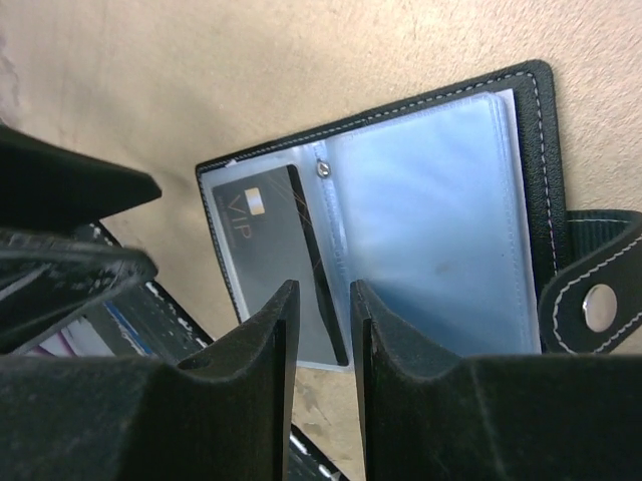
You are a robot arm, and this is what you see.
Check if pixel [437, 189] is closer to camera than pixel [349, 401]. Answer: yes
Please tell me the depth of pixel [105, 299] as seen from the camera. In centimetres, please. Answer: ~14.9 centimetres
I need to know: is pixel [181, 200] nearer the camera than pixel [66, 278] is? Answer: no
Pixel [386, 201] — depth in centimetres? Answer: ~13.5 centimetres
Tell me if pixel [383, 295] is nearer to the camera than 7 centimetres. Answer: no
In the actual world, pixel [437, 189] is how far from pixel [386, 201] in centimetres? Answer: ~1.9 centimetres
